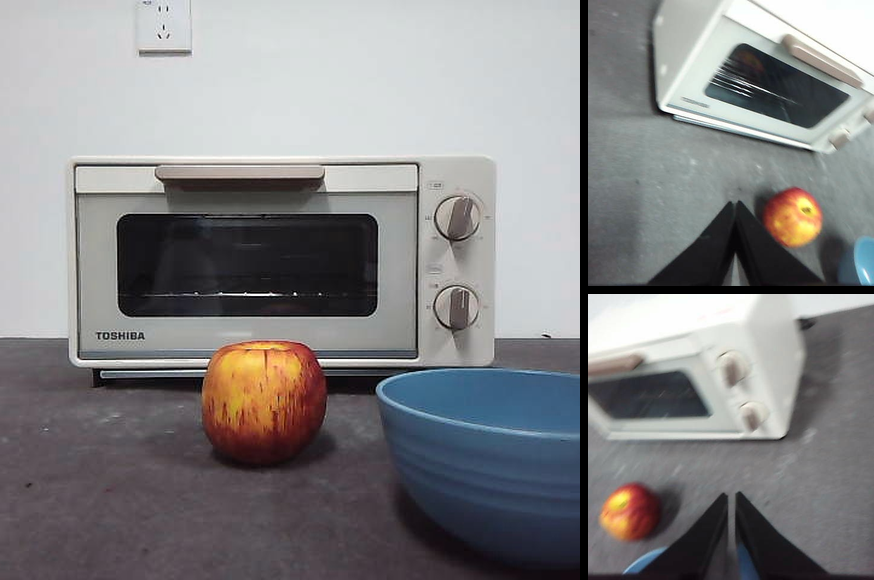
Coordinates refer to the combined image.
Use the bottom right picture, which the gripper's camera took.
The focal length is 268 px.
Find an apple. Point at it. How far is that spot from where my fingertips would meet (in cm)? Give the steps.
Where the fingertips would meet: at (732, 500), depth ≈ 12.3 cm
Apple: at (629, 511), depth ≈ 33.8 cm
Ahead = object depth - fingertip depth = 33.8 - 12.3 = 21.5 cm
Right of the fingertips ≈ -12.7 cm
Down from the fingertips ≈ 6.5 cm
Distance = √(ahead² + right² + down²) = √(21.5² + (-12.7)² + 6.5²) = 25.8 cm
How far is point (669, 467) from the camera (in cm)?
45.7
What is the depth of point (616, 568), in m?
0.355
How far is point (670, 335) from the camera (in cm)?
30.3
